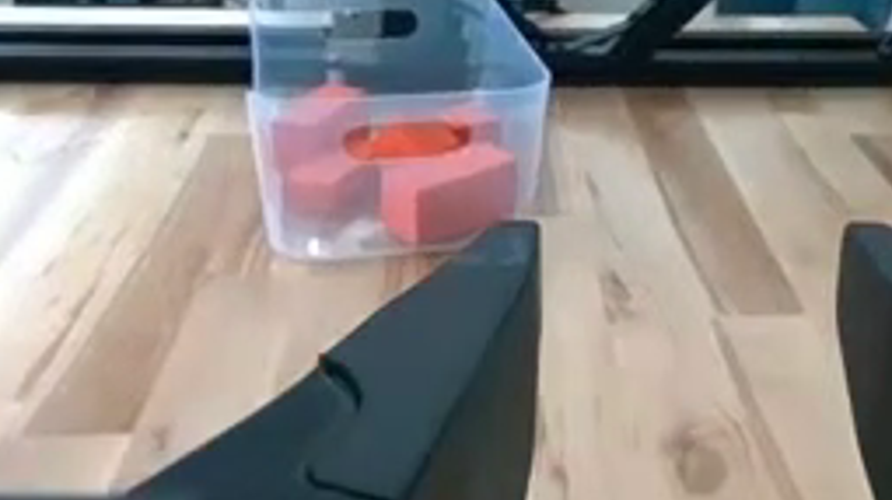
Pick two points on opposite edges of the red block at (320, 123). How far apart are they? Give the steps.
Actual size: about 4.2 cm
Opposite edges: (274, 140), (359, 110)
Size in pixels = sqrt((359 - 274)^2 + (140 - 110)^2) = 90 px
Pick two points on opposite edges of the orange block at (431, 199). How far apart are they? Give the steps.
Actual size: about 6.5 cm
Opposite edges: (381, 211), (514, 181)
Size in pixels = sqrt((514 - 381)^2 + (211 - 181)^2) = 136 px
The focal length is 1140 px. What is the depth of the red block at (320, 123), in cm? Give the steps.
Depth = focal length * actual size / size in pixels = 1140 * 4.2 / 90 = 53.2 cm
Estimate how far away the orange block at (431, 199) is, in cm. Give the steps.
Depth = focal length * actual size / size in pixels = 1140 * 6.5 / 136 = 54.5 cm
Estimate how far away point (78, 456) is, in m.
0.38
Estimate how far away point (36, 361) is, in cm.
43.6
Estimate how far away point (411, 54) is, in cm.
70.7
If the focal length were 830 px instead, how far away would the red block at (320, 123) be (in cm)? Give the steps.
Depth = focal length * actual size / size in pixels = 830 * 4.2 / 90 = 38.7 cm
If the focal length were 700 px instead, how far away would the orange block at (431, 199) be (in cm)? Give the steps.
Depth = focal length * actual size / size in pixels = 700 * 6.5 / 136 = 33.5 cm
